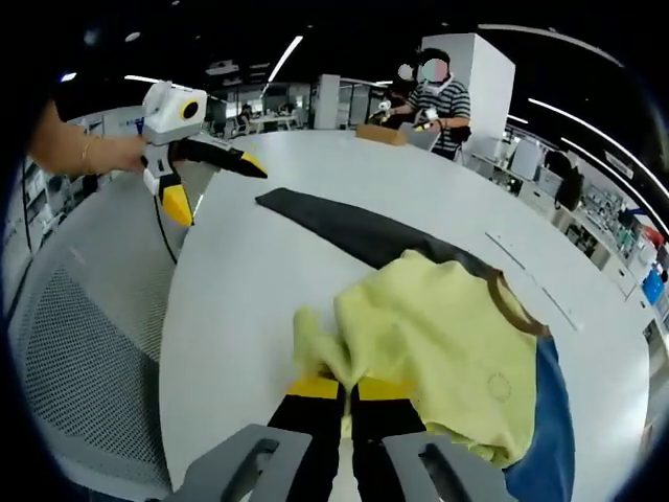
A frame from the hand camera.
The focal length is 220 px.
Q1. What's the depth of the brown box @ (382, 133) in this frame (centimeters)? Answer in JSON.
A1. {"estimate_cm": 111.4}

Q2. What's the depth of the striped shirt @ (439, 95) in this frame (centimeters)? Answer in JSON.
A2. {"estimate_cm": 104.6}

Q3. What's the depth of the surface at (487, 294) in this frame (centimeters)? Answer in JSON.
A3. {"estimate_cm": 25.9}

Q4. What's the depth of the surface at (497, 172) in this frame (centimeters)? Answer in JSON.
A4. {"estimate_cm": 221.1}

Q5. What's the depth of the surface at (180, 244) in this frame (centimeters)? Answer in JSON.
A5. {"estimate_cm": 30.2}

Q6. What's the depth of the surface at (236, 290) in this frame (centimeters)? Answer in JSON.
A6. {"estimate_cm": 24.1}

